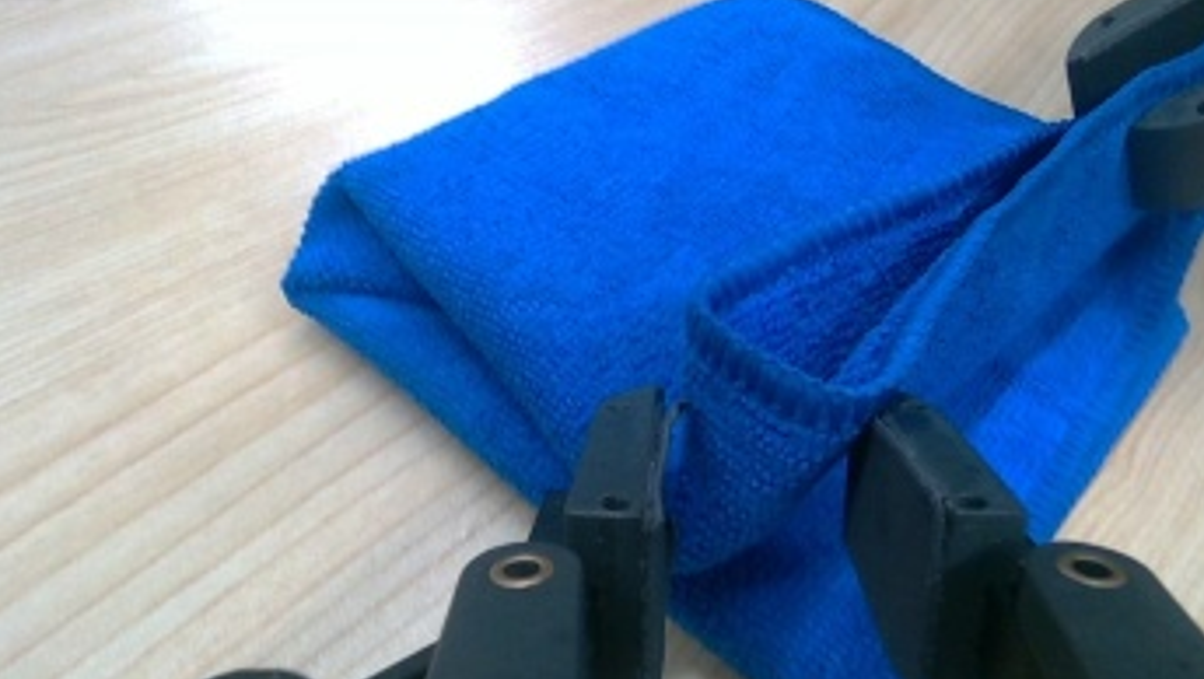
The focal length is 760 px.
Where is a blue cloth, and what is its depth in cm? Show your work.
Pixel: (736, 222)
Opposite edges: (522, 86), (1108, 450)
Size in the image = sqrt((1108 - 522)**2 + (450 - 86)**2) = 690 px
True size ~ 14.8 cm
Depth = focal length * true size / size in the image = 760 * 14.8 / 690 = 16.3 cm
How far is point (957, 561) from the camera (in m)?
0.072
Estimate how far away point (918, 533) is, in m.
0.076
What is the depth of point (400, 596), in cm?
12.9
